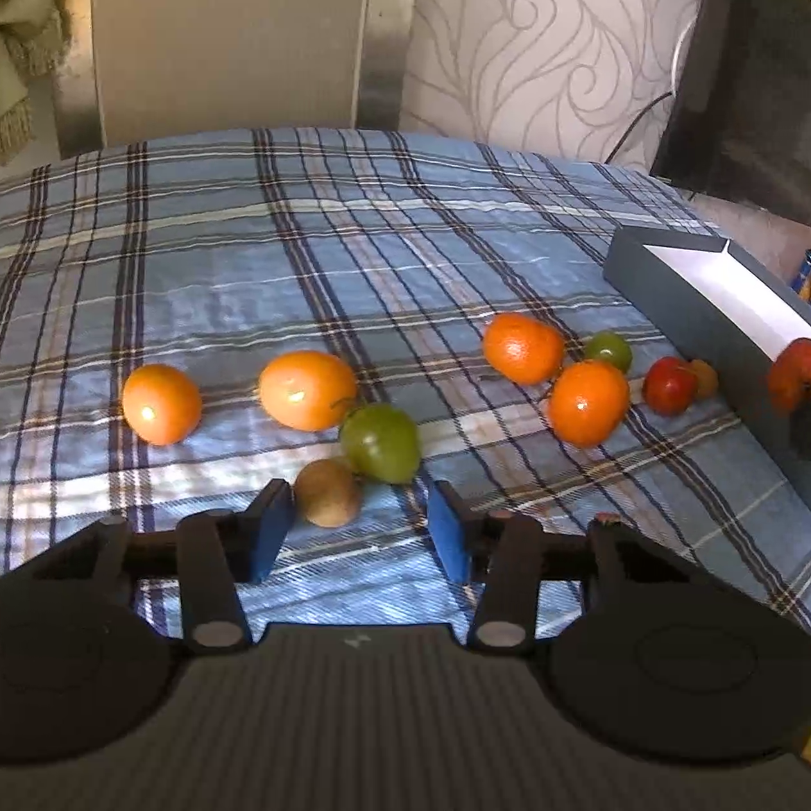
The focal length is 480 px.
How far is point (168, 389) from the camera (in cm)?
17.2
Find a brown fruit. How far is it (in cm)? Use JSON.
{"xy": [327, 493], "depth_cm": 15.7}
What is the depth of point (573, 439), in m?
0.19
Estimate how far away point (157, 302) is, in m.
0.25
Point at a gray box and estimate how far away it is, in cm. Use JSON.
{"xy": [655, 294], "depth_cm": 27.4}
